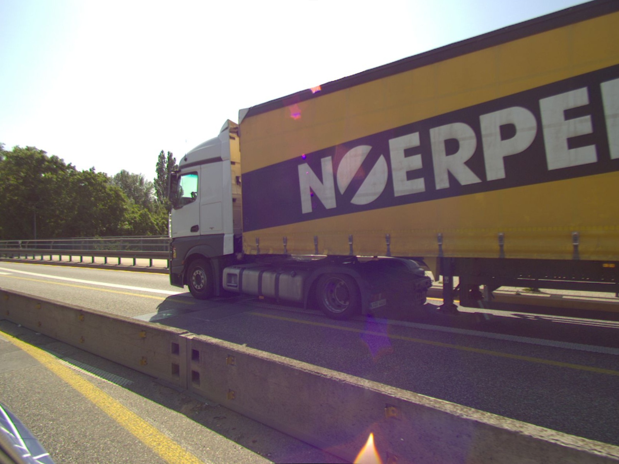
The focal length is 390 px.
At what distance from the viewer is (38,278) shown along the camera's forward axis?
1354cm

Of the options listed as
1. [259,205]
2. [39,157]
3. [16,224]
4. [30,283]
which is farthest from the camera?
[16,224]

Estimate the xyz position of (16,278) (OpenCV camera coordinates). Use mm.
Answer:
(-10392, 1603, 13861)

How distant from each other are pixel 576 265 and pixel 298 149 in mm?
4448

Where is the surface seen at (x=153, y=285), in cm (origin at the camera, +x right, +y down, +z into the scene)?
(-440, 146, 1096)

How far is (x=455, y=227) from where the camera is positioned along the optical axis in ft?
17.0

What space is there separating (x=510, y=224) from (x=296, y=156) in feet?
15.3

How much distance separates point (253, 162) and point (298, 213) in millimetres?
1393

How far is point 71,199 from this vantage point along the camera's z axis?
34.6 metres

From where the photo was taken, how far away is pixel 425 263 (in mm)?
7355

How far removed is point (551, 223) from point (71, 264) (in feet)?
69.7

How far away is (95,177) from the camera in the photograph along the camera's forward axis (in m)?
35.6

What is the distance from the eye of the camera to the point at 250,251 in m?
7.64

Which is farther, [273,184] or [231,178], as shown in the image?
[231,178]

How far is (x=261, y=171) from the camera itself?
24.3 ft

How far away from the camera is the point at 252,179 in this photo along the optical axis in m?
7.55

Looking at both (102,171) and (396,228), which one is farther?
(102,171)

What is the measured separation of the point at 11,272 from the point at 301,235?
14.8 metres

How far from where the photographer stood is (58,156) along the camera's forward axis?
3758cm

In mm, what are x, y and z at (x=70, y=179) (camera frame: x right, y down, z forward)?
(-22026, -4747, 36039)

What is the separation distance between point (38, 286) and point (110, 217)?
26.0 metres

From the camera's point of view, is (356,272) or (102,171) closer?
(356,272)

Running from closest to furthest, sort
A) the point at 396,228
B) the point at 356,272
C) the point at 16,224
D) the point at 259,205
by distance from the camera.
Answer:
the point at 396,228 → the point at 356,272 → the point at 259,205 → the point at 16,224
